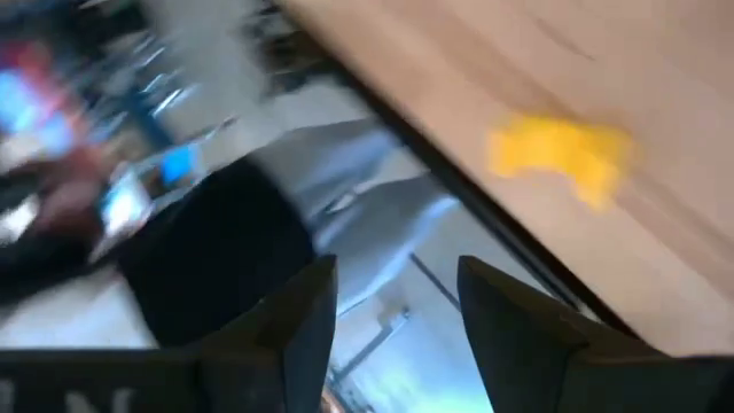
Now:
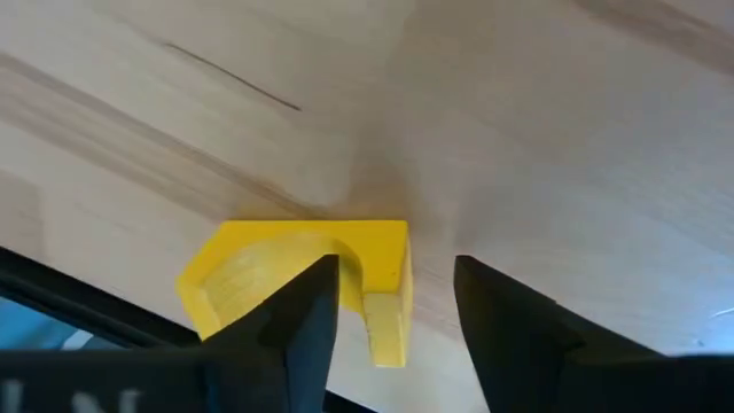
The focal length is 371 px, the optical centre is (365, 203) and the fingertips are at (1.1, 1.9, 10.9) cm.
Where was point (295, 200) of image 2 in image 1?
[568, 107]
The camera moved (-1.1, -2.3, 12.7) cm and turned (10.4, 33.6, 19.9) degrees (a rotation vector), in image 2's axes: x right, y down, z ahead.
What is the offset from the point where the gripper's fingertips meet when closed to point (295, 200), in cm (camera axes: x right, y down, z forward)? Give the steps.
In image 1: (568, 107)
Lens distortion: small, but the shift is too small to rely on once the turn is undone
Estimated depth ≈ 11.2 cm
Right of the camera = (x − centre x) × depth / focal length = (295 − 365) × 11.2 / 371 = -2.1 cm
Down from the camera = (y − centre y) × depth / focal length = (200 − 203) × 11.2 / 371 = -0.1 cm
Offset = (right, down, depth) − fingertips = (-2.1, -0.1, 11.2) − (1.1, 1.9, 10.9) = (-3.2, -2.0, 0.3) cm
Would the fingertips close on that exact spot? maybe
